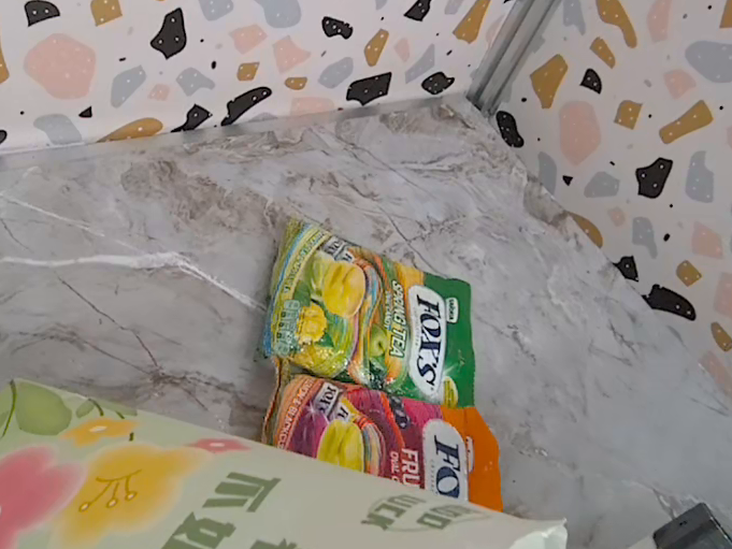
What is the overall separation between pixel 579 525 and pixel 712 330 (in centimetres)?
29.7

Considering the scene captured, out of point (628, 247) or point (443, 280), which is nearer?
point (443, 280)

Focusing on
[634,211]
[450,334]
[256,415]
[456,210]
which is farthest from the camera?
[634,211]

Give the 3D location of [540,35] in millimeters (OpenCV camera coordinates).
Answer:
(181, -242, 804)

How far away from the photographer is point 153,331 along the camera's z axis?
0.483m

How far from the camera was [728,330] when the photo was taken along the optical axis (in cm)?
72.9

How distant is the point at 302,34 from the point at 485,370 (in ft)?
1.030

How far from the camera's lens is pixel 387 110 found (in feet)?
2.470

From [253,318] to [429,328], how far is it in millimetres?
132

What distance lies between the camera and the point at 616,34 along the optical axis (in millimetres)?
743

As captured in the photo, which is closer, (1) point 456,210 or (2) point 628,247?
(1) point 456,210

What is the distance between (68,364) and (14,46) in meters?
0.223

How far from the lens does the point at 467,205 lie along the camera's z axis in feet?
2.288

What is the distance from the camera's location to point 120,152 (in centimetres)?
57.2

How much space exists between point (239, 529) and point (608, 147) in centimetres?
67.7

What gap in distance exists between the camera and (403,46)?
0.731 metres

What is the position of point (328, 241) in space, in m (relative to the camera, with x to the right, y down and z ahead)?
(-0.033, -0.024, 0.555)

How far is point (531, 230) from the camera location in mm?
712

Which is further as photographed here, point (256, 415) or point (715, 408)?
point (715, 408)

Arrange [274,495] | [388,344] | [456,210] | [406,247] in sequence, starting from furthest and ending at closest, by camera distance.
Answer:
[456,210] > [406,247] > [388,344] > [274,495]

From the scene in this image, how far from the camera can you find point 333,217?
621 mm

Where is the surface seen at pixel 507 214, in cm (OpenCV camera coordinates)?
(12.9, -5.4, 71.4)

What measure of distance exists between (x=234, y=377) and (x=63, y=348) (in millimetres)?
115
